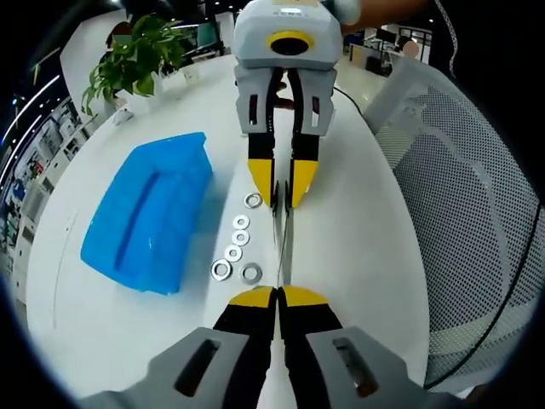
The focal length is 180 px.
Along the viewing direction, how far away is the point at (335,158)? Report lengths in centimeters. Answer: 21.5
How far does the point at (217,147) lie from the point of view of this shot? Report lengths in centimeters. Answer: 24.4
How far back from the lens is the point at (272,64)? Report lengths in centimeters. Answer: 10.8
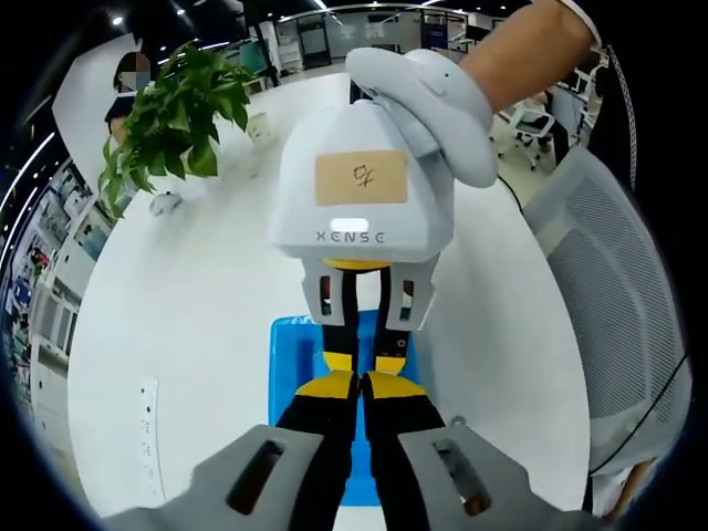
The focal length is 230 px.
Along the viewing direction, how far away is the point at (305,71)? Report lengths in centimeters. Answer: 407.3
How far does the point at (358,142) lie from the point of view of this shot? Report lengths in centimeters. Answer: 6.0
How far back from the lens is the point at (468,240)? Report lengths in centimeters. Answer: 28.8
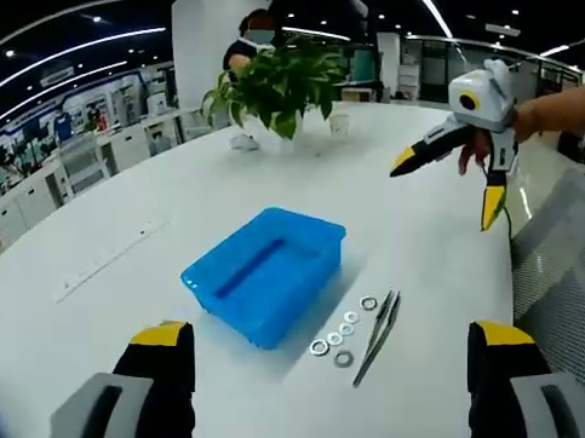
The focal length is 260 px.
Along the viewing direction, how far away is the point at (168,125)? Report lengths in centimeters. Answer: 370.0
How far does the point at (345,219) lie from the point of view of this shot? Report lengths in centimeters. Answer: 41.0
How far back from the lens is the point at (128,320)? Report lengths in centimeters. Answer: 26.9
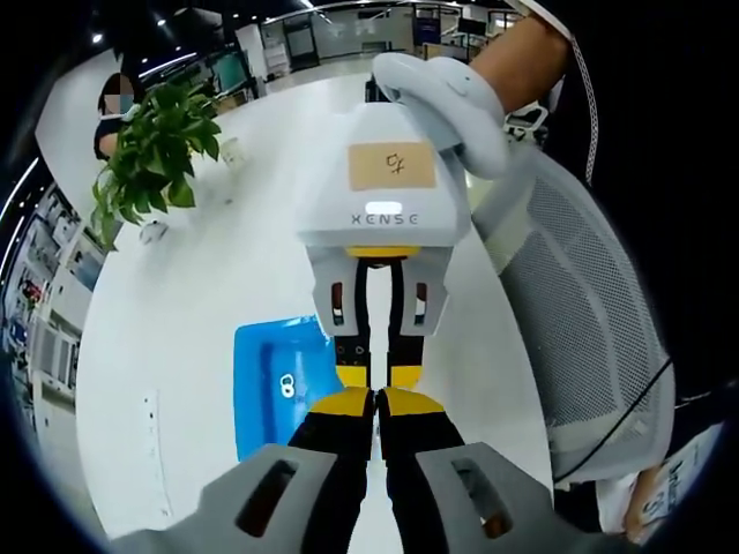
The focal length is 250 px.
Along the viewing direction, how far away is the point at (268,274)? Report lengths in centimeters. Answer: 35.6
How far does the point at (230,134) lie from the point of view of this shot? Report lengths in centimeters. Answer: 77.4
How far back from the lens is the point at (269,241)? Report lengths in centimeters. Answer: 39.3
